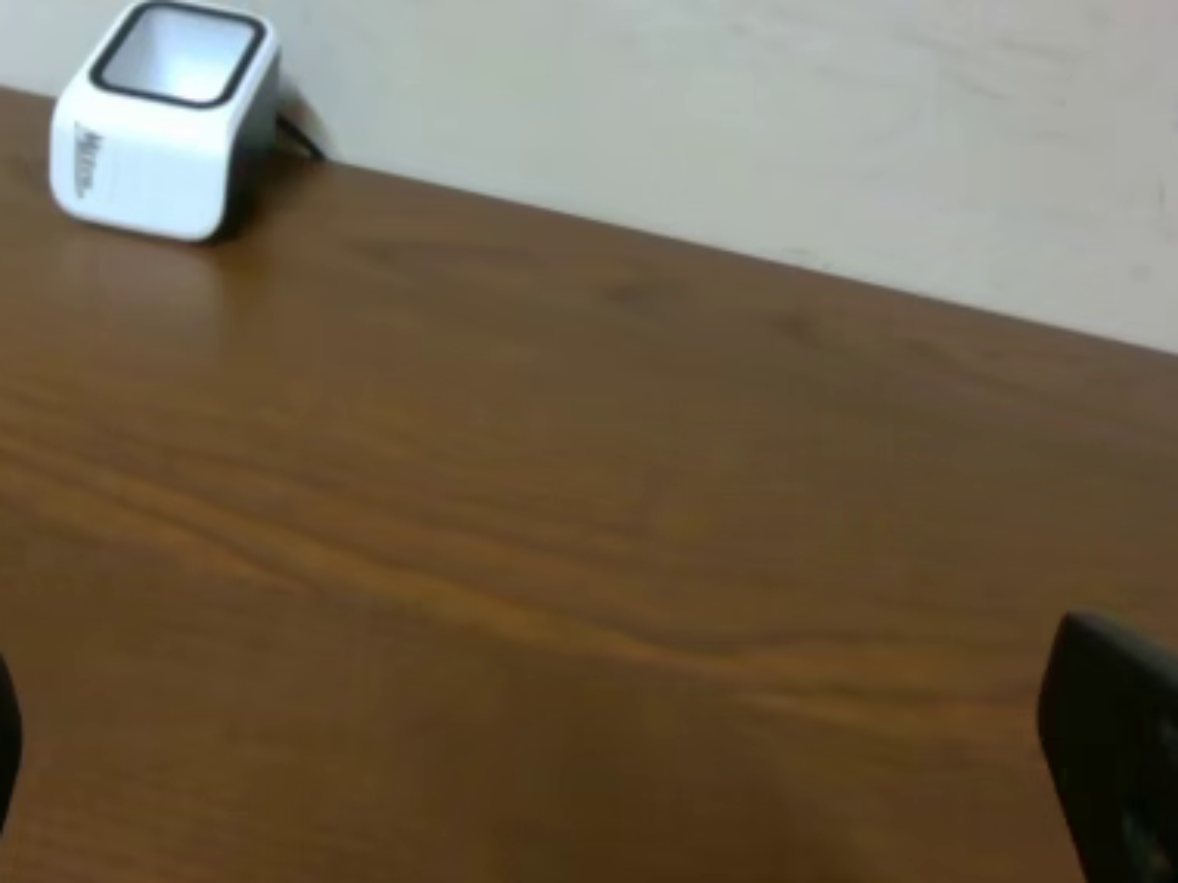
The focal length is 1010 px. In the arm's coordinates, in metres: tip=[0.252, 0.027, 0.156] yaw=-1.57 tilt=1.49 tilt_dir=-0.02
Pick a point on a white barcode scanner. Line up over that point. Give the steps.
White barcode scanner: pixel (165, 113)
Going straight down, the gripper lands: below the image
Gap right in the image ≈ -0.157 m
Gap up in the image ≈ 0.410 m
Image right, in the arm's axes = (cos(yaw), sin(yaw)) = (cos(-1.57), sin(-1.57)) = (0.001, -1.000)
Image up, in the arm's axes = (-sin(yaw), cos(yaw)) = (1.000, 0.001)
Move = gap right × image right + gap up × image up = -0.157 × (0.001, -1.000) + 0.410 × (1.000, 0.001) = (0.410, 0.157) m
New position = tip + move = (0.252, 0.027) + (0.410, 0.157) = (0.662, 0.184) m
Distance to move = √(0.410² + 0.157²) = 0.439 m
Lined up before the move (within 0.02 m)? 0.439 ≥ 0.02, so no
